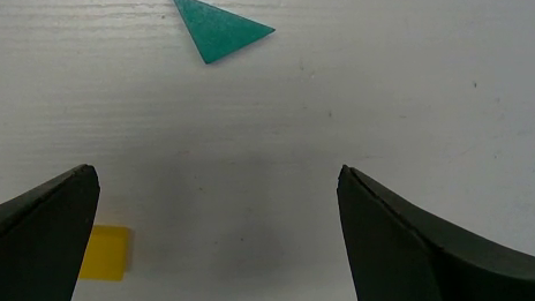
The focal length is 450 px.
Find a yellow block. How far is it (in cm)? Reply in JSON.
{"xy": [106, 253], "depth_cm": 22.6}
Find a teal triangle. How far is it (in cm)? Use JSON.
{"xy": [219, 29], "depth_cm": 19.6}
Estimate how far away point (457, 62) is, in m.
0.237
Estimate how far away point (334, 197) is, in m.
0.244
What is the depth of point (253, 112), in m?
0.231
